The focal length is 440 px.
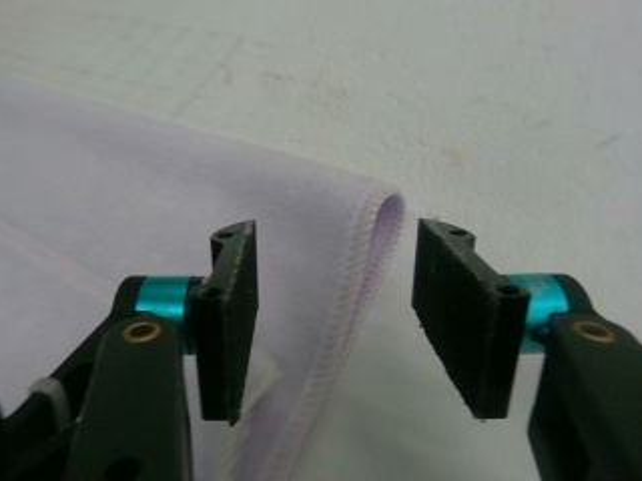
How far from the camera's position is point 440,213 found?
155 millimetres

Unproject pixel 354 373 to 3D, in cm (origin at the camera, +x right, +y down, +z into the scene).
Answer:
(1.0, 3.9, 12.8)

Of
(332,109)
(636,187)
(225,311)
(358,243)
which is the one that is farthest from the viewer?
(332,109)

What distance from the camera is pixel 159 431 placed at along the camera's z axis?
0.158 feet

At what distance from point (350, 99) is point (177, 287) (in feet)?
0.465

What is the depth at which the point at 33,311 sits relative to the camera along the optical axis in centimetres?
14.8

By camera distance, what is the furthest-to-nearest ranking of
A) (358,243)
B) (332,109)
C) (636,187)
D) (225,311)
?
(332,109) > (636,187) > (358,243) > (225,311)

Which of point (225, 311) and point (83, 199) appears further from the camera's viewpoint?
point (83, 199)

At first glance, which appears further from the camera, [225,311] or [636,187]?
[636,187]

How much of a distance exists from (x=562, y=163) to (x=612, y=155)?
17 mm

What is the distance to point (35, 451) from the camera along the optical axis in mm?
53

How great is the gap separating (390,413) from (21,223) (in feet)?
0.531

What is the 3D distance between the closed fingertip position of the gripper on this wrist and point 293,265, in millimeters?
16

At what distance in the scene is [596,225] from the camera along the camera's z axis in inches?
5.77

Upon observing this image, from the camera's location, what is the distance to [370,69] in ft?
0.658

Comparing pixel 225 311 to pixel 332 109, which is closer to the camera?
pixel 225 311

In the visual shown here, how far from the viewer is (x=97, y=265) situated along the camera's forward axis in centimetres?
15.6

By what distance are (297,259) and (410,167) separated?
66 millimetres

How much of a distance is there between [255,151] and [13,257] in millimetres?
106

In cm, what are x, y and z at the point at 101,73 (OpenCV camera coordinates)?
(-12.0, -9.2, 23.0)

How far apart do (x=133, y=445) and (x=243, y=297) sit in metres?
0.037

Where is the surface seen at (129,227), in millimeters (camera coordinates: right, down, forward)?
(-72, -5, 160)

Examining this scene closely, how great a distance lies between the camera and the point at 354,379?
0.128m

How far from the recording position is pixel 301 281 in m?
0.122

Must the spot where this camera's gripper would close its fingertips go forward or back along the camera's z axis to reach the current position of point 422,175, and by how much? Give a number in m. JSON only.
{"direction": "forward", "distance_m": 0.052}

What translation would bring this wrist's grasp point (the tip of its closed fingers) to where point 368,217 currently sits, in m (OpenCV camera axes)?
(0.011, -0.013, 0.005)

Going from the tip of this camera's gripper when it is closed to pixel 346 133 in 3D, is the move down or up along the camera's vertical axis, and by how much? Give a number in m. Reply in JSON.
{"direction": "up", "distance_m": 0.051}
